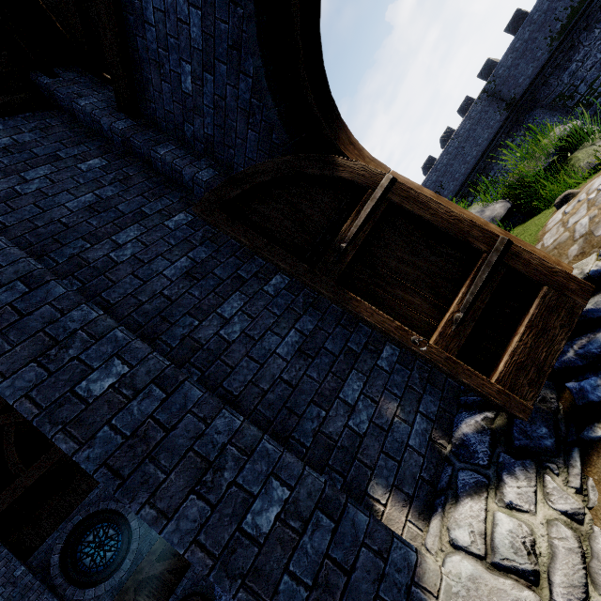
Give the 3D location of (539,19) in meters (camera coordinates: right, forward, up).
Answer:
(15.07, 18.95, 17.74)

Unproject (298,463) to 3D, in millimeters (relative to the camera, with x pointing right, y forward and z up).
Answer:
(-17, 2209, -1198)

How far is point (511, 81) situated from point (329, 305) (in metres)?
27.8

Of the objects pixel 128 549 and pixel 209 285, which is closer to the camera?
pixel 209 285

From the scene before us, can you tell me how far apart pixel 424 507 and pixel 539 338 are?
67.3 inches

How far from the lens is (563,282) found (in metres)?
2.62

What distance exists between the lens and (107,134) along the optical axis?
14.1ft

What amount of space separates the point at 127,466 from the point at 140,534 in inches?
486

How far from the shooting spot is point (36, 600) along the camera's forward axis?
30.2 ft

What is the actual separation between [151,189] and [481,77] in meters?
32.1

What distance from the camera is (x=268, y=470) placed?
6.97 feet

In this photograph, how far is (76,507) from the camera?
10812mm

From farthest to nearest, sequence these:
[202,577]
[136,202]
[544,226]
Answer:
[202,577], [544,226], [136,202]

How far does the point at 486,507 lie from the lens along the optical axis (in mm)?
2297

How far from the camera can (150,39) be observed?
3527 millimetres

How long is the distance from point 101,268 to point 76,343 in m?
1.07

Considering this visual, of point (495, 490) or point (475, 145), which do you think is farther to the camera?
point (475, 145)

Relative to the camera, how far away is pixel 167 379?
232cm

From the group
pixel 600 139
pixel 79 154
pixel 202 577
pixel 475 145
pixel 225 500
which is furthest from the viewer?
pixel 475 145

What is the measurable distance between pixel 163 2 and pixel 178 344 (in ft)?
11.8

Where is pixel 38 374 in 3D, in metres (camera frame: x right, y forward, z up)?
(-1.87, 2.14, -0.52)

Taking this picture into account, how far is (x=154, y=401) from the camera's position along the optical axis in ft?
7.25

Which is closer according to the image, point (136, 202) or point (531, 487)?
point (531, 487)
